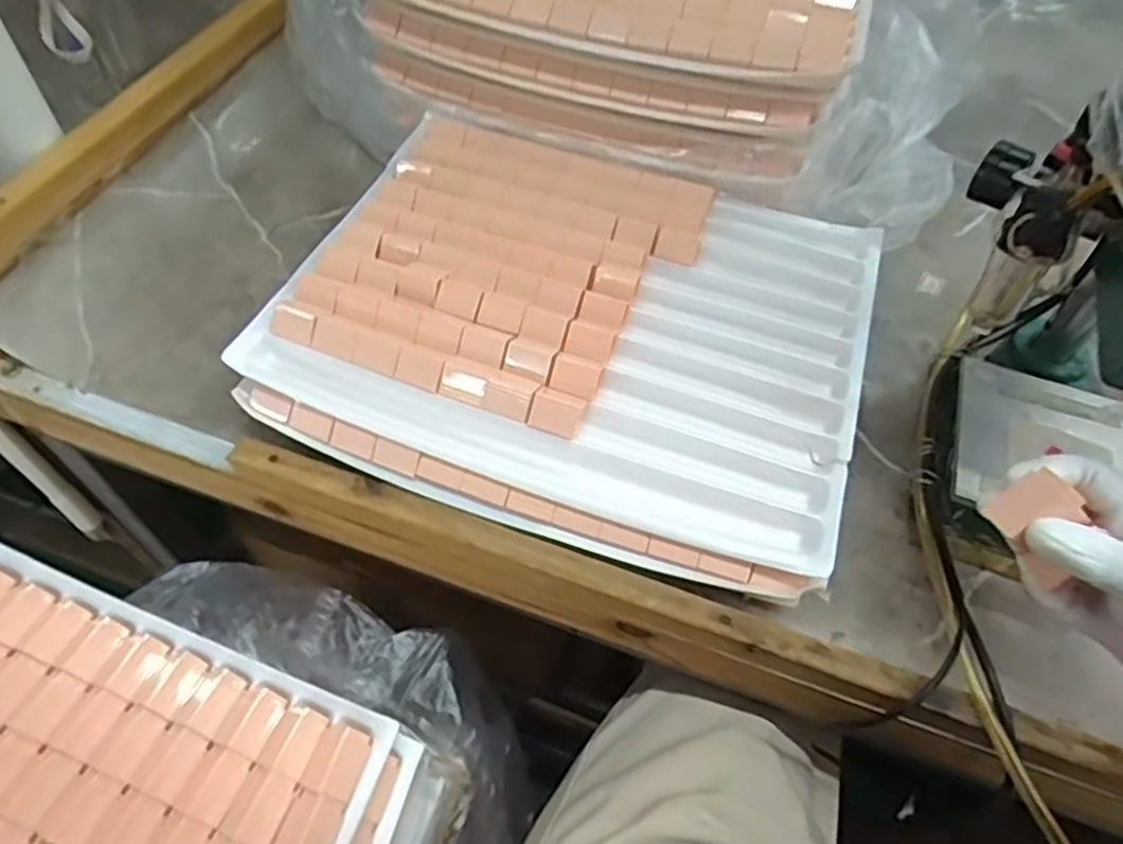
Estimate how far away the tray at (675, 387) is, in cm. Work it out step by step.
Edge pixels: (230, 341), (845, 505)
True size ≈ 45.0 cm
Size in the image = √((845 − 230)² + (505 − 341)²) = 636 px
Focal length ≈ 730 px
Depth = focal length × true size ÷ size in the image = 730 × 45.0 ÷ 636 = 51.7 cm
